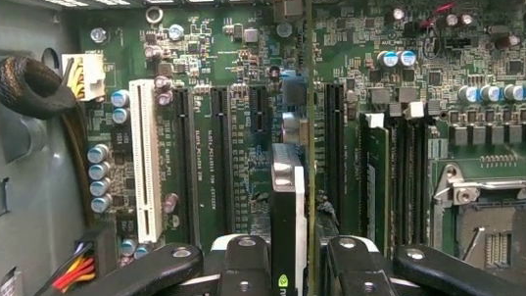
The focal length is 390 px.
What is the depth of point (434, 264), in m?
0.094
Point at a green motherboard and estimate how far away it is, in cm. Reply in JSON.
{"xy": [203, 49], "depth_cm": 20.9}
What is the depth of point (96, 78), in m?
0.196
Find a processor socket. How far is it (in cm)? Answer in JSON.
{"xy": [492, 230], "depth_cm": 22.0}
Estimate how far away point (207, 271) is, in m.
0.097
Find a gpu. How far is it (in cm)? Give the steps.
Position in the image: (288, 234)
Edges: (271, 230), (307, 229)
Apparent size = √((307 − 271)² + (230 − 229)²) = 36 px
Physical size ≈ 1.3 cm
Distance = focal length × physical size / apparent size = 390 × 1.3 / 36 = 14.1 cm
